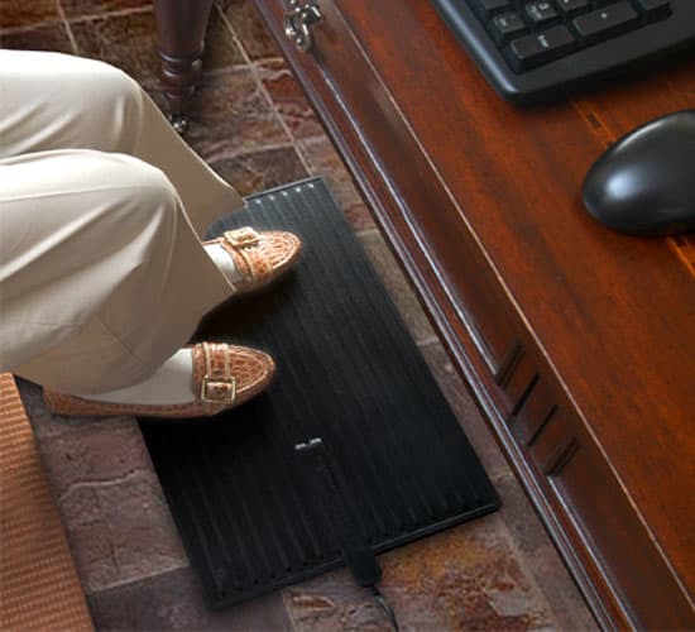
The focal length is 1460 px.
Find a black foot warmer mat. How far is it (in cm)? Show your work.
Location: (315, 425)
Opposite edges: (300, 580), (322, 182)
Size in the image = √((322 - 300)² + (580 - 182)²) = 399 px
Physical size ≈ 50.7 cm
Distance from the camera = focal length × physical size / size in the image = 1460 × 50.7 / 399 = 185.5 cm
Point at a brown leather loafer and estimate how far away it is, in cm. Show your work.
Location: (210, 386)
Opposite edges: (51, 411), (273, 368)
Size in the image = √((273 - 51)² + (411 - 368)²) = 226 px
Physical size ≈ 28.1 cm
Distance from the camera = focal length × physical size / size in the image = 1460 × 28.1 / 226 = 181.5 cm
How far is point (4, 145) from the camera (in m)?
1.534
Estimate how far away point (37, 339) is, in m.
1.466
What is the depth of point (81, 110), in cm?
157.7
